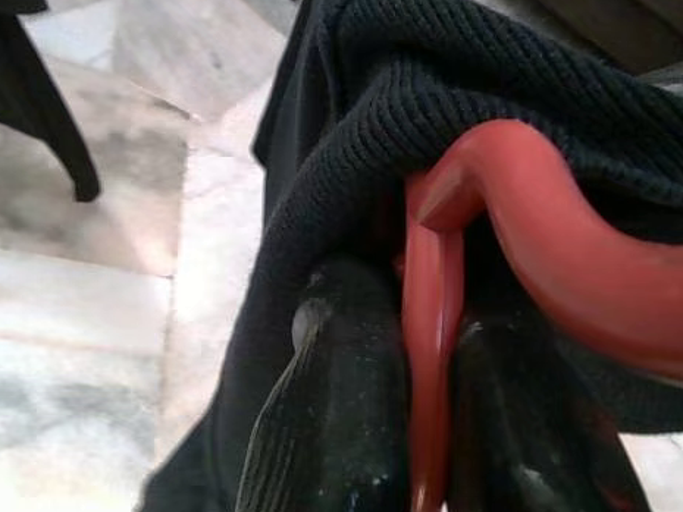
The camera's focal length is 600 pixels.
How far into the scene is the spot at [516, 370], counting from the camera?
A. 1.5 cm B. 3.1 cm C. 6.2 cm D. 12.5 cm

C

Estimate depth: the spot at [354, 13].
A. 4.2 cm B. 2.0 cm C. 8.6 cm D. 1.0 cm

C

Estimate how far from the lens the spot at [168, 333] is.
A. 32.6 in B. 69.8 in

A

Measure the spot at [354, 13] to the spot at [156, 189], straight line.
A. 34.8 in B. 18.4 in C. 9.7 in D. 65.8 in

A

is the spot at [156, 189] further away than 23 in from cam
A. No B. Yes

B

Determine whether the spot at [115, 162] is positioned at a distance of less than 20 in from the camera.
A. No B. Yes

A

